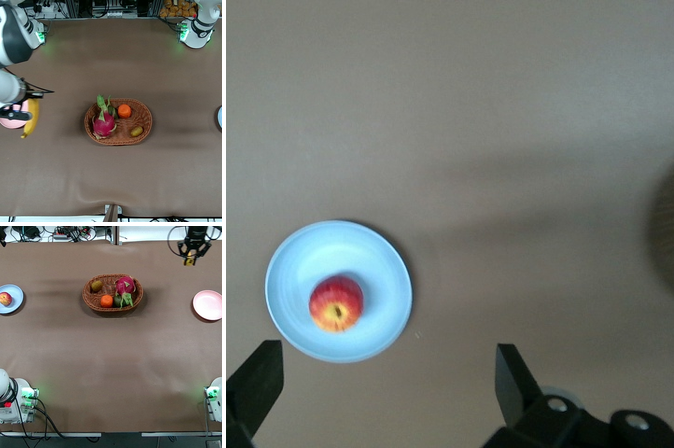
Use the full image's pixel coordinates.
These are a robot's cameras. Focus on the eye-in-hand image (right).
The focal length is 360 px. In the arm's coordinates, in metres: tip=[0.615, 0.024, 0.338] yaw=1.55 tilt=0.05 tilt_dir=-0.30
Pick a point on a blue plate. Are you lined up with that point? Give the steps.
Blue plate: pixel (381, 270)
Going straight down, the gripper lands at: (408, 240)
Offset right in the image ≈ -0.038 m
Offset up in the image ≈ -0.040 m
Image right, in the arm's axes = (cos(yaw), sin(yaw)) = (cos(1.55), sin(1.55)) = (0.021, 1.000)
Image up, in the arm's axes = (-sin(yaw), cos(yaw)) = (-1.000, 0.021)
Move = offset right × image right + offset up × image up = -0.038 × (0.021, 1.000) + (-0.040) × (-1.000, 0.021) = (0.039, -0.039) m
New position = tip + move = (0.615, 0.024) + (0.039, -0.039) = (0.654, -0.015) m
Distance to move = √(0.039² + (-0.039)²) = 0.055 m
Lined up (within 0.02 m)? 0.055 ≥ 0.02, so no
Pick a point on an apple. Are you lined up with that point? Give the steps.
Apple: pixel (336, 303)
Going straight down, the gripper lands at: (408, 240)
Offset right in the image ≈ -0.090 m
Offset up in the image ≈ -0.068 m
Image right, in the arm's axes = (cos(yaw), sin(yaw)) = (cos(1.55), sin(1.55)) = (0.021, 1.000)
Image up, in the arm's axes = (-sin(yaw), cos(yaw)) = (-1.000, 0.021)
Move = offset right × image right + offset up × image up = -0.090 × (0.021, 1.000) + (-0.068) × (-1.000, 0.021) = (0.066, -0.091) m
New position = tip + move = (0.615, 0.024) + (0.066, -0.091) = (0.681, -0.067) m
Distance to move = √(0.066² + (-0.091)²) = 0.112 m
Lined up (within 0.02 m)? 0.112 ≥ 0.02, so no
